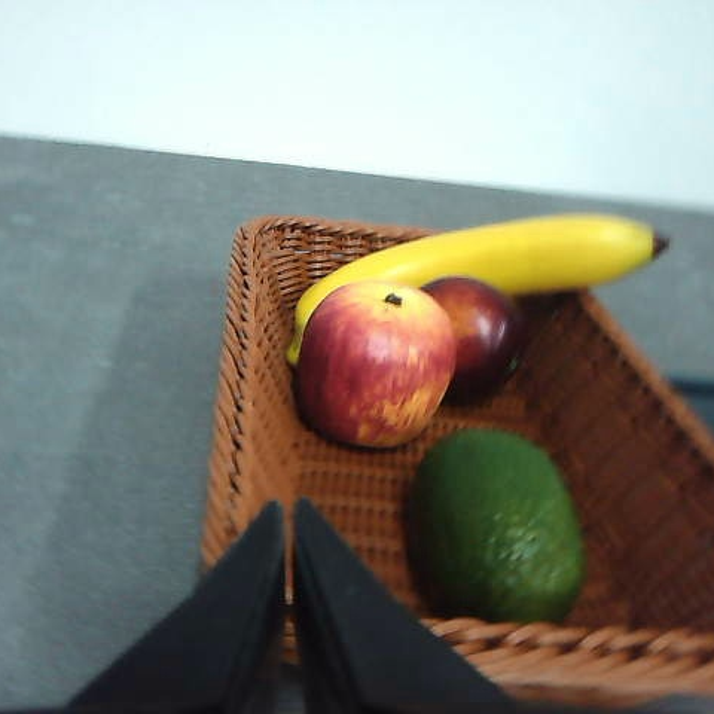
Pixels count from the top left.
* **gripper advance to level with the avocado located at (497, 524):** 0.078 m
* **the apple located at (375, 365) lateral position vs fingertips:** Right: 0.035 m
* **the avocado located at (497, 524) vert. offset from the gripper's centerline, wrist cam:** Down: 0.054 m
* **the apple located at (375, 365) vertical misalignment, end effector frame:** Down: 0.030 m
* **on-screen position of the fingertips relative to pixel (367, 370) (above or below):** Below
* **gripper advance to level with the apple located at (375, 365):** 0.157 m
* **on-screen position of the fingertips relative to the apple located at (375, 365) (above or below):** Below
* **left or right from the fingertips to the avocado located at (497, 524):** Right
